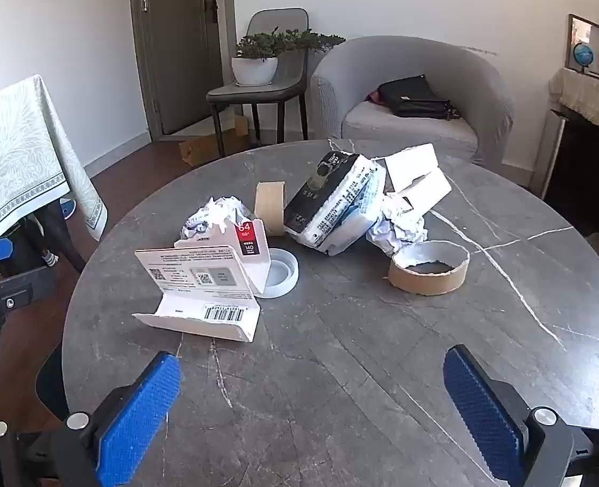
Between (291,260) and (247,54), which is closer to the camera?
(291,260)

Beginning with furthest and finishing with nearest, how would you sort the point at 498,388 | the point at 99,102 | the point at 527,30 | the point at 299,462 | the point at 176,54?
the point at 176,54, the point at 99,102, the point at 527,30, the point at 299,462, the point at 498,388

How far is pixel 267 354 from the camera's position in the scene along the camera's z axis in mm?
180

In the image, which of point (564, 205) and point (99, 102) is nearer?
point (564, 205)

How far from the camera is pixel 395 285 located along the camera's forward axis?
216mm

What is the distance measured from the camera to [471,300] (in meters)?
0.201

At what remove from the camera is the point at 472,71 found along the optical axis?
1.042 meters

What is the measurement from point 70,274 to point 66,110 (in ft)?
4.044

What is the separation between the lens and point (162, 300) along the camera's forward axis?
21.4 centimetres

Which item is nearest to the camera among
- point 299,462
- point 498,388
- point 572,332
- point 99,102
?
point 498,388

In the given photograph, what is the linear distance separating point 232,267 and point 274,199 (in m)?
0.080

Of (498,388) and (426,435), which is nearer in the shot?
(498,388)

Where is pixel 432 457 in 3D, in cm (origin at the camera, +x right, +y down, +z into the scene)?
(6.3, 10.1, 12.1)

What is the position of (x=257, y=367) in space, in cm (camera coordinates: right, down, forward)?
(-2.4, 6.9, 17.3)

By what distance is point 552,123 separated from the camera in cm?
108.8

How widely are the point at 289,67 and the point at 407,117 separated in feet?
2.384

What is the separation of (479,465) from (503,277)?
0.150 metres

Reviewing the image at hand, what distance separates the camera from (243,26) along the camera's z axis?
5.121ft

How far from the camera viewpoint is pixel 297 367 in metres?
0.171

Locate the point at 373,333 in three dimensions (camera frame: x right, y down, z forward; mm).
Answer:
(44, 54, 188)

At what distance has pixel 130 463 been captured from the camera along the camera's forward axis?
0.062 m

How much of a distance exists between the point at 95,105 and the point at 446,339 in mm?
2379

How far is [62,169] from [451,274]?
0.778 m
